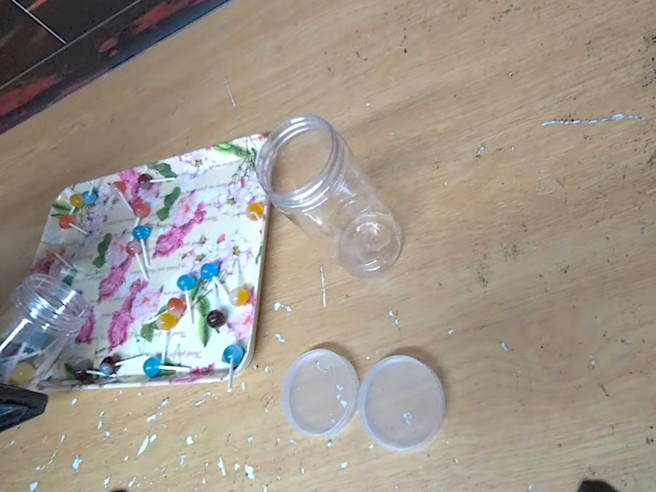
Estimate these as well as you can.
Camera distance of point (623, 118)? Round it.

30 cm

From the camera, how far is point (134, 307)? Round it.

43 cm

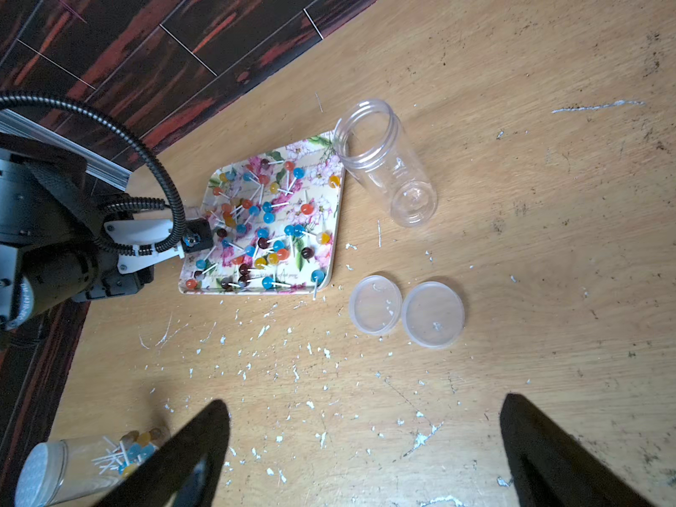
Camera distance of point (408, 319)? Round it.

27 cm

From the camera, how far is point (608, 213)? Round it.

20 cm

